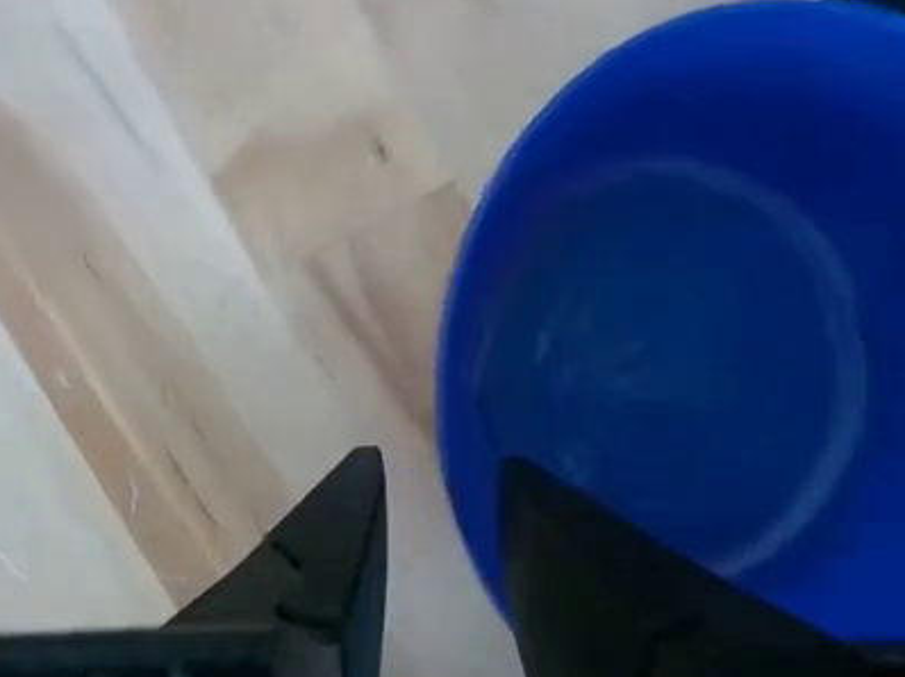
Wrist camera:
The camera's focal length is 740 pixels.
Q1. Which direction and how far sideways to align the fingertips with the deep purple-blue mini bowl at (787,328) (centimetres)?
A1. right by 7.7 cm

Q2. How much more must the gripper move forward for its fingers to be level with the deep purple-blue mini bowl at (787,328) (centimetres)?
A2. around 5.6 cm

